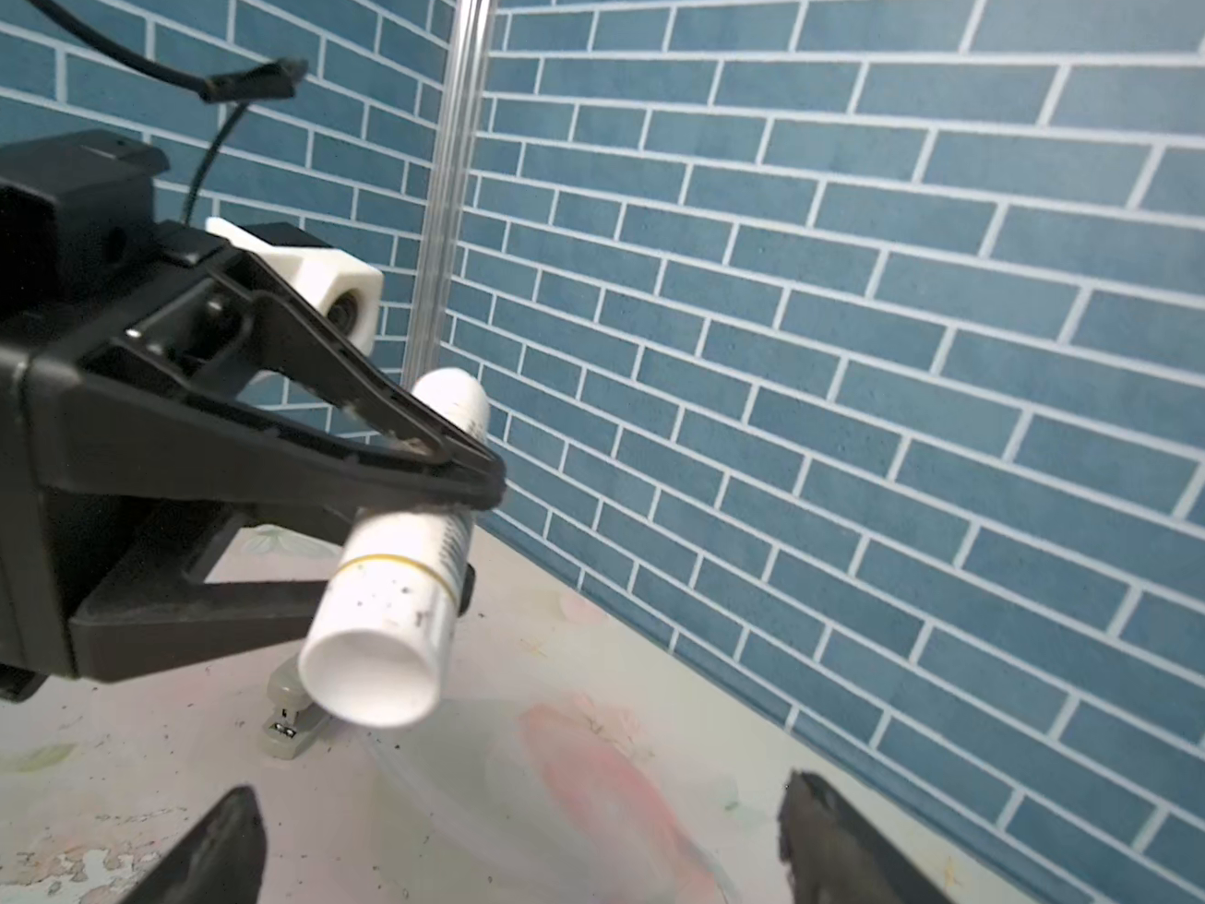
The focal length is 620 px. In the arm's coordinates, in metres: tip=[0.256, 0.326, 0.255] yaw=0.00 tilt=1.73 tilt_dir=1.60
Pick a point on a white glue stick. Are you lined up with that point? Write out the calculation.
White glue stick: pixel (374, 657)
Going straight down, the gripper lands: below the image
Error right in the image ≈ -0.025 m
Error up in the image ≈ 0.015 m
Image right, in the arm's axes = (cos(yaw), sin(yaw)) = (cos(0.00), sin(0.00)) = (1.000, 0.000)
Image up, in the arm's axes = (-sin(yaw), cos(yaw)) = (0.000, 1.000)
Move = error right · image right + error up · image up = -0.025 · (1.000, 0.000) + 0.015 · (0.000, 1.000) = (-0.025, 0.015) m
New position = tip + move = (0.256, 0.326) + (-0.025, 0.015) = (0.231, 0.341) m
Length of the move = √((-0.025)² + 0.015²) = 0.029 m
Lined up (within 0.02 m)? 0.029 ≥ 0.02, so no
